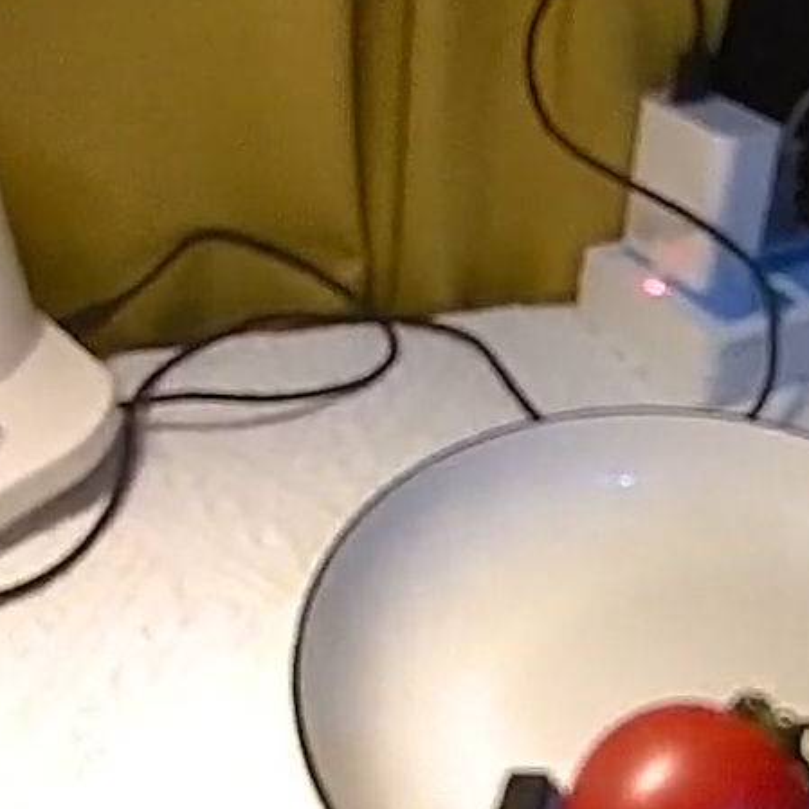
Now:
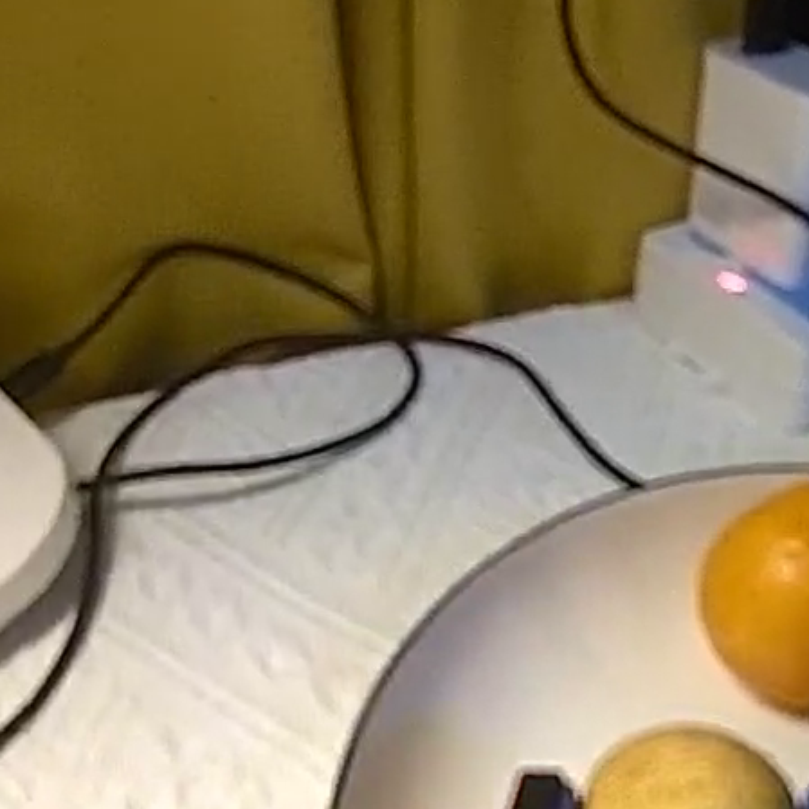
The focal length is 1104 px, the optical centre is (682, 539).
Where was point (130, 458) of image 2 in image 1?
[161, 387]
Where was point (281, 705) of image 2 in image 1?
[270, 568]
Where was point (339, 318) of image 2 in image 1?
[335, 301]
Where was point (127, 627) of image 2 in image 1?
[150, 509]
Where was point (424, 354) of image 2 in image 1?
[403, 333]
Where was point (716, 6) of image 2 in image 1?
[651, 62]
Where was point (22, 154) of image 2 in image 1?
[96, 140]
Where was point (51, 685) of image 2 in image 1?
[86, 545]
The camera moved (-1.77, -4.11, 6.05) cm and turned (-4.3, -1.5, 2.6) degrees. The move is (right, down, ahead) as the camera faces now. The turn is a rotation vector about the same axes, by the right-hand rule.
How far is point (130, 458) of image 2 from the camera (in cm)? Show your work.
In image 1: (161, 387)
Lens distortion: too large to triangulate
Depth by eye ≈ 25.0 cm
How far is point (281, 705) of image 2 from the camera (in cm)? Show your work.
In image 1: (270, 568)
Lens distortion: too large to triangulate
Depth by eye ≈ 20.7 cm
